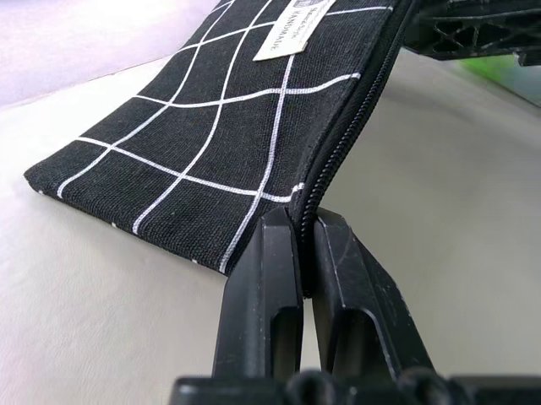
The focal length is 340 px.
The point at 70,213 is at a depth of 13.9 cm.
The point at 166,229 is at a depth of 12.9 cm.
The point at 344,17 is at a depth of 12.8 cm.
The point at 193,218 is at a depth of 12.9 cm.
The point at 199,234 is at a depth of 12.5 cm.
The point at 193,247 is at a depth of 12.3 cm.
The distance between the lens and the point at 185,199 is 13.4 cm.
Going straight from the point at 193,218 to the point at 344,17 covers 9.8 cm.
